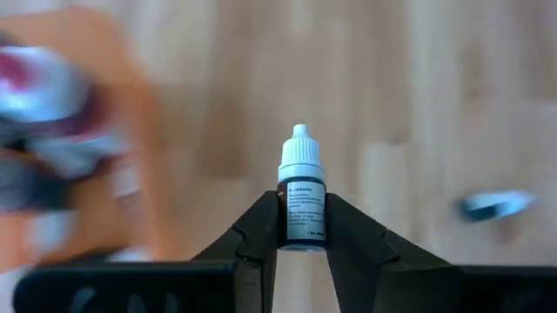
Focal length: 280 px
1. Identify whichever of point (502,188) and the white cap at (301,156) lies farther from the camera.
point (502,188)
2. How far from the camera would you say point (341,28) is? Measure in cm. Just the number.
23.7
3. How far does the camera sit from point (45,24)? Measure in cm. Just the number.
22.0
4. In the actual world, the white cap at (301,156) is how far from point (341,28)? Measure in cm. Just the number.
18.0
5. At what distance from the camera does point (104,179) appear? Measure in cm. Just the number.
19.8
